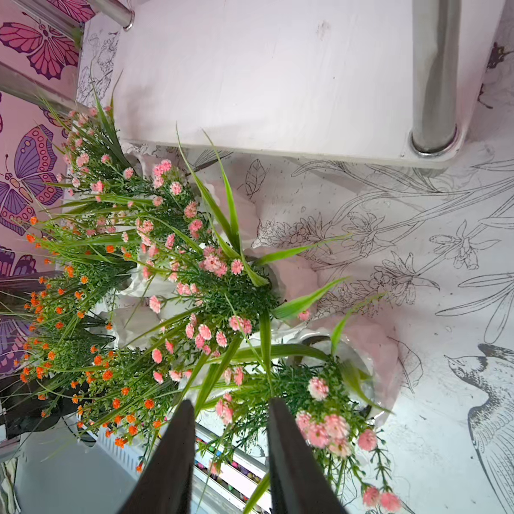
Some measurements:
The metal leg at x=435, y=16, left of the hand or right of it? Right.
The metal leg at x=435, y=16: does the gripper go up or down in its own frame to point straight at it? Up.
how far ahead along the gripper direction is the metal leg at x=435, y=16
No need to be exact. 8 centimeters.
